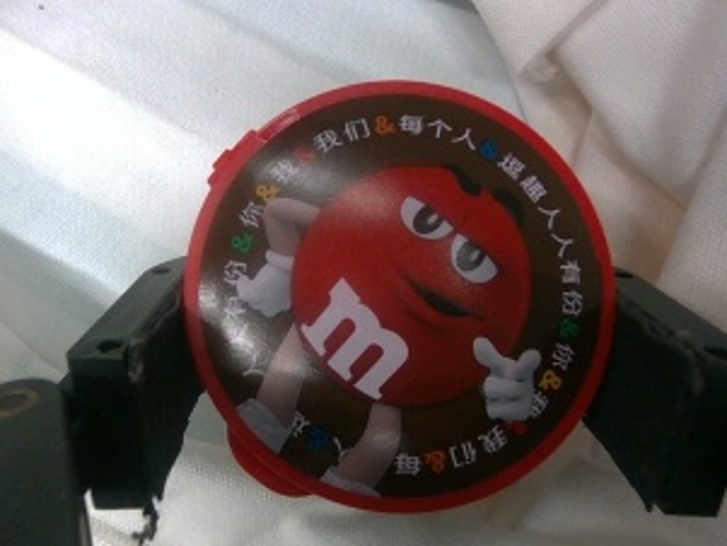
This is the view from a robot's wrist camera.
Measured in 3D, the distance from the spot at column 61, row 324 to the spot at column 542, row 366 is 12 cm.
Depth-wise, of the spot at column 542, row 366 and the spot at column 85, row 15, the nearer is the spot at column 542, row 366.
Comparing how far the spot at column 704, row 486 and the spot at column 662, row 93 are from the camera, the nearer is the spot at column 704, row 486.
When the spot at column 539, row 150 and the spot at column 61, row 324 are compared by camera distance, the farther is the spot at column 61, row 324.
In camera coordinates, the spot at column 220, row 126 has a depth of 15 cm.
